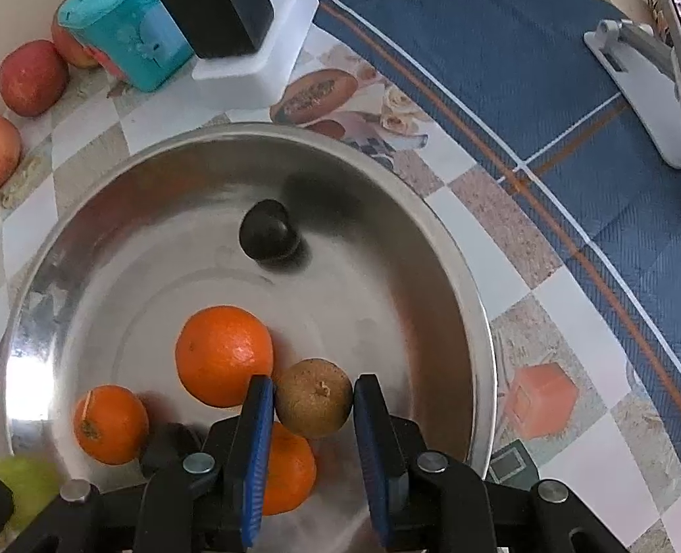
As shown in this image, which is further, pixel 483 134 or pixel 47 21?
pixel 47 21

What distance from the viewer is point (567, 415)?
13.5cm

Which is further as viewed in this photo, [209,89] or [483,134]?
[209,89]

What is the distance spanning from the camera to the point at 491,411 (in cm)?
11.3

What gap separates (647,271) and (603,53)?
146 mm

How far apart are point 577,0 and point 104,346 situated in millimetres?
388

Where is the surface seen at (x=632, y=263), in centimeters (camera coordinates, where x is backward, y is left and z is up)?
(-14.8, -13.3, 0.7)

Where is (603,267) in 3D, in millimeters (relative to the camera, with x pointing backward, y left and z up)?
(-151, -116, 4)

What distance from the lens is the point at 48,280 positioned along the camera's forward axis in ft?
0.573

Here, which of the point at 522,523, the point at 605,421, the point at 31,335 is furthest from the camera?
the point at 31,335

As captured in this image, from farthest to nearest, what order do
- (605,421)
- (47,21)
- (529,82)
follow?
(47,21) → (529,82) → (605,421)

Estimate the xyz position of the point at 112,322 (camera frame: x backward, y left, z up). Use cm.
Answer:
(-18.6, 11.8, -2.4)

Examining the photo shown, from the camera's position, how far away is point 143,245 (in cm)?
19.4

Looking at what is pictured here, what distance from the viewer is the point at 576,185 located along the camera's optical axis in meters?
0.166

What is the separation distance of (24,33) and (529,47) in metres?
0.456

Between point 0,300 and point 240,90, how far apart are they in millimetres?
222

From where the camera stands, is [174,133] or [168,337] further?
[174,133]

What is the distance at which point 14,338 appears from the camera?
0.527 feet

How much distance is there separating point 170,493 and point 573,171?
0.660ft

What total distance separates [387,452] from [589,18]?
0.303 meters

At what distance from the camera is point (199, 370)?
136 millimetres

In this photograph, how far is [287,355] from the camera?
16.5 cm

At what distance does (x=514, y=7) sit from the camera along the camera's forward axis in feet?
0.699
